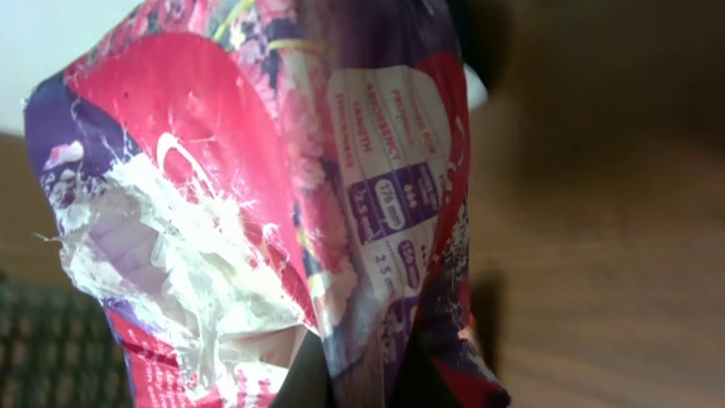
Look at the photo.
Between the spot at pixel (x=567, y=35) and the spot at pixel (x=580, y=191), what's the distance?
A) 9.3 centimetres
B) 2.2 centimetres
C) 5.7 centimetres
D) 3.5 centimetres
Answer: A
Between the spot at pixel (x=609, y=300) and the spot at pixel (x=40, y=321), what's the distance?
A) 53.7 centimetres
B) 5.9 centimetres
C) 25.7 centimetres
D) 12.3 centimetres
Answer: A
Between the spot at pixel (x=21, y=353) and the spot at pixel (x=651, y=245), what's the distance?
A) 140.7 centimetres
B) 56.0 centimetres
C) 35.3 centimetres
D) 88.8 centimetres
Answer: B
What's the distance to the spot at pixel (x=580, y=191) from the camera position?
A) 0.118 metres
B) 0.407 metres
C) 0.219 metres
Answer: C
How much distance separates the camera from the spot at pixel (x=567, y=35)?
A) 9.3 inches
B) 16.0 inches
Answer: A
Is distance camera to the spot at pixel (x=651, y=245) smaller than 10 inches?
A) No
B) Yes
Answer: B
